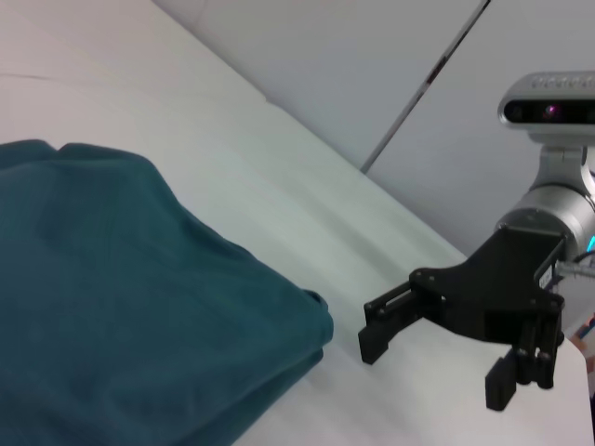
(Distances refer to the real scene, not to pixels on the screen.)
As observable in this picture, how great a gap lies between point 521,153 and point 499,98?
3.13 inches

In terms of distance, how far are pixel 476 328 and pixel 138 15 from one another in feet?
2.380

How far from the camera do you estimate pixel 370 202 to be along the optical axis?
2.510ft

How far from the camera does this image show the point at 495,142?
782 mm

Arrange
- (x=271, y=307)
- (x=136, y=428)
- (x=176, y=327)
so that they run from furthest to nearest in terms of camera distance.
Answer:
1. (x=271, y=307)
2. (x=176, y=327)
3. (x=136, y=428)

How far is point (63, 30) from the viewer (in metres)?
0.622

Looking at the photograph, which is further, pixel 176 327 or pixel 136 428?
pixel 176 327

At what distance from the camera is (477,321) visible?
31.5 centimetres

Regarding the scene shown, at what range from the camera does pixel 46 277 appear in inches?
12.04

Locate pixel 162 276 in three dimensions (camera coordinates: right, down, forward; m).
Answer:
(-0.082, 0.032, 0.362)

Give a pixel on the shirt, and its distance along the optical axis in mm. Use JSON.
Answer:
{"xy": [122, 307], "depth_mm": 320}

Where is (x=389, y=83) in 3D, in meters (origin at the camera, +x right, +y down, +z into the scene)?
(0.141, -0.207, 0.821)

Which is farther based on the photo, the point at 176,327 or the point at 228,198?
the point at 228,198

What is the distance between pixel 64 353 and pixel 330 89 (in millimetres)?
669

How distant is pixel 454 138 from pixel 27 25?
0.551 metres

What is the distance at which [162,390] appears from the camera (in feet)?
0.947

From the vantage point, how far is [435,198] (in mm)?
836

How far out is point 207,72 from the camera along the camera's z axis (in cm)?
81.6
